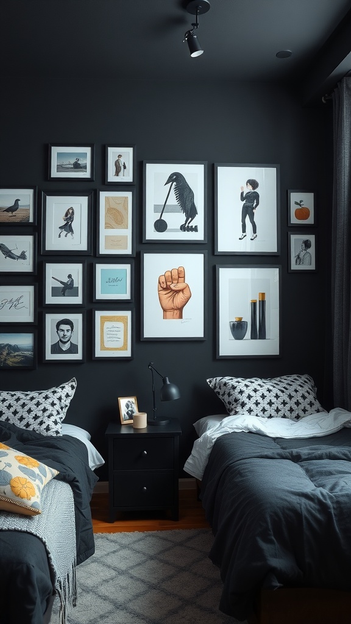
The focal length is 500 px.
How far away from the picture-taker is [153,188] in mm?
3617

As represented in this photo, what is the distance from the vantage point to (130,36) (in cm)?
308

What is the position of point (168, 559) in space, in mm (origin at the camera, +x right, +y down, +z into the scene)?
(-36, 1277, 2602)

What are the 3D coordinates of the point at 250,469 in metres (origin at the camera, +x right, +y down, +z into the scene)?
(0.33, 0.69, 2.20)

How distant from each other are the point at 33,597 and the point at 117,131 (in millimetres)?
3024

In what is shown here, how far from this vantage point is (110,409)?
3572 millimetres

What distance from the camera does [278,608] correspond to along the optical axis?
1734mm

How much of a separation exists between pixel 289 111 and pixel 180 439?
253cm

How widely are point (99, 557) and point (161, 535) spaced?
43cm

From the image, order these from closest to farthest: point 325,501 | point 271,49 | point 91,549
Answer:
1. point 325,501
2. point 91,549
3. point 271,49

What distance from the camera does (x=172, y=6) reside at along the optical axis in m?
2.80

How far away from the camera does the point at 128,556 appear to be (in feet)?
8.65

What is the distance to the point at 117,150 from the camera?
11.8ft

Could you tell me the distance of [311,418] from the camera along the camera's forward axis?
311 centimetres

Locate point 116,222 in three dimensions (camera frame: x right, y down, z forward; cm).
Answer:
(-42, -64, 361)

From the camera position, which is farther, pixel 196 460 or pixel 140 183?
pixel 140 183

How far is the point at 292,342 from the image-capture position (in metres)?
3.70

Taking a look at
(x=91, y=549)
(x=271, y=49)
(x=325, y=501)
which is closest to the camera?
(x=325, y=501)

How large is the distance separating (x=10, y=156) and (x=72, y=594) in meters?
2.81

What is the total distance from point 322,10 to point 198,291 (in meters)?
1.86

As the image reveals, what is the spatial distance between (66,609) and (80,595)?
0.14m

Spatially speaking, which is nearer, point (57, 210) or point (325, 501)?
point (325, 501)

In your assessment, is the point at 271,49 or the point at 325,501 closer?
the point at 325,501
